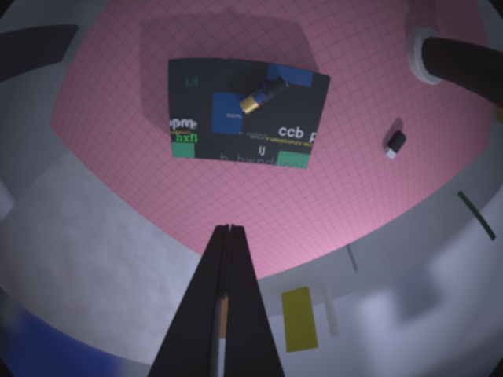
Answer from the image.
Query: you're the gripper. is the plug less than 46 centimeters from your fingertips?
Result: Yes.
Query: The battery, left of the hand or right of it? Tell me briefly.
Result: Confirmed: right.
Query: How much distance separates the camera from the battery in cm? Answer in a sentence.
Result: It's 16.4 centimeters away.
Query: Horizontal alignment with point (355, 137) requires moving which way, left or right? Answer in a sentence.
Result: I'm going with right.
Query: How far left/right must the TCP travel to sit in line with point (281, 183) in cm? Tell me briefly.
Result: Roughly 5.9 centimeters right.
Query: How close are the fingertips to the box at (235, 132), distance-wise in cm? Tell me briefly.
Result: Approximately 13.5 centimeters.
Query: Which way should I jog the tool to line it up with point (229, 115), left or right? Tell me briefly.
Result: Left, judging by the image.
